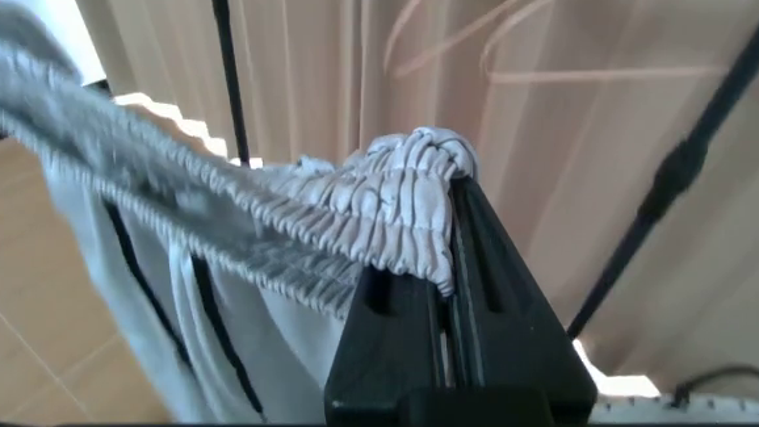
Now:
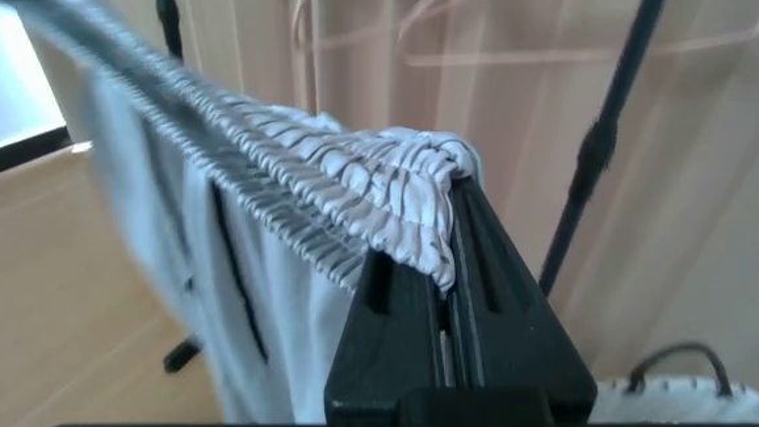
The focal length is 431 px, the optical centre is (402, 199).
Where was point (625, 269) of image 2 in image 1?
[672, 273]
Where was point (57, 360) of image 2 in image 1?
[105, 311]
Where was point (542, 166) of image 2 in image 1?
[597, 161]
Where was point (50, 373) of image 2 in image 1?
[99, 323]
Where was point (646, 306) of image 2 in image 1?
[690, 311]
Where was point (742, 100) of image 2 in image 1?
out of view
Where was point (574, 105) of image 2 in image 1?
[641, 101]
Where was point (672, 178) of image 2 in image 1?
[741, 186]
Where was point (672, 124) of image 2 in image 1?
[751, 130]
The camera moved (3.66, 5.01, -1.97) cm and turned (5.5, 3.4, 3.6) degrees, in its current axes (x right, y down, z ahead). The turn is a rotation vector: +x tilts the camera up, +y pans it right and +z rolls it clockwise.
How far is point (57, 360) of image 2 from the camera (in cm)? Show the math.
Same point in image 1: (105, 311)
Lens distortion: small
Without the rotation = (105, 311) rotated by (-5.5, -3.4, -3.6) degrees = (64, 384)
Parallax in y = 384 - 360 = 24 px
Pixels from centre = 384 - 199 = 185 px
Depth = (focal length * move down - pixels from centre * move ahead) / parallax = (431 * 5.01 - 185 * (-1.97)) / 24 = (2159.31 - (-364.45)) / 24 = 2523.76 / 24 = 105.2 cm
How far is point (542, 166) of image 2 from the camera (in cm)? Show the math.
Same point in image 1: (597, 161)
Lens distortion: small
Without the rotation = (597, 161) rotated by (-5.5, -3.4, -3.6) degrees = (565, 192)
Parallax in y = 192 - 166 = 26 px
Pixels from centre = 192 - 199 = -7 px
Depth = (focal length * move down - pixels from centre * move ahead) / parallax = (431 * 5.01 - (-7) * (-1.97)) / 26 = (2159.31 - 13.79) / 26 = 2145.52 / 26 = 82.5 cm
